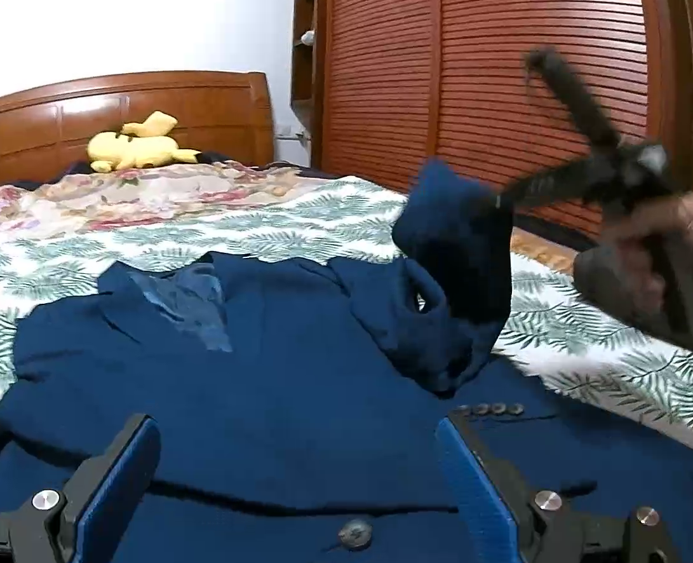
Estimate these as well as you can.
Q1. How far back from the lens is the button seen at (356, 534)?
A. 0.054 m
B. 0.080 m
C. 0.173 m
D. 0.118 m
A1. C

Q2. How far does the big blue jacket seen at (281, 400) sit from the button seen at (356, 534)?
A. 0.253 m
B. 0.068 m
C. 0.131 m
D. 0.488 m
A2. C

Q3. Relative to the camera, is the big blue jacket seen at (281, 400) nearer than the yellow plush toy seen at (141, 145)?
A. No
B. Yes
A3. B

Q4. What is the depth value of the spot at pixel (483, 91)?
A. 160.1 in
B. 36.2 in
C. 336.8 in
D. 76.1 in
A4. B

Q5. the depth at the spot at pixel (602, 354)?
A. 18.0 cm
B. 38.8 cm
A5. B

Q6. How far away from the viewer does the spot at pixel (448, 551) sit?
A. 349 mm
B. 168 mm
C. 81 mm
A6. B

